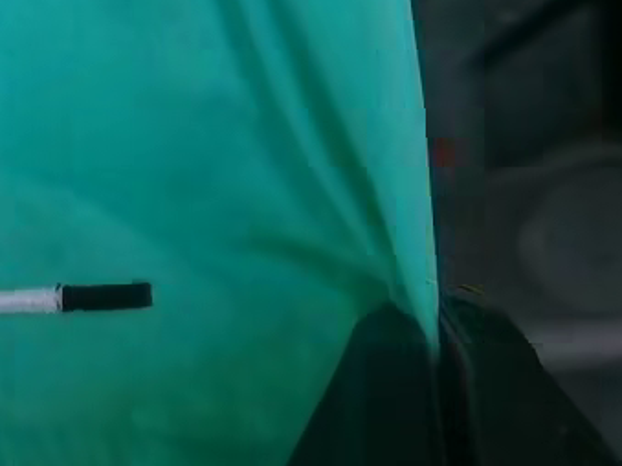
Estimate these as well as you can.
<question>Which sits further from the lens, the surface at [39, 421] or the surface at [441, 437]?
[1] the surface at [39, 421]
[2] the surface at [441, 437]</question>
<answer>[1]</answer>
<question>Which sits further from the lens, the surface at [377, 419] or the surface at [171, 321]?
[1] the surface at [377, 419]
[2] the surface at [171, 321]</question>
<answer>[2]</answer>
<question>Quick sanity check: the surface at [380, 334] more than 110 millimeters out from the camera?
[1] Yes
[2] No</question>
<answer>[2]</answer>
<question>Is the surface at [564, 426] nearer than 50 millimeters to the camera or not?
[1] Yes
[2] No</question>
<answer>[2]</answer>
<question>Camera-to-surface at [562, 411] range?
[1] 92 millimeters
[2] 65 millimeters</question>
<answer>[2]</answer>
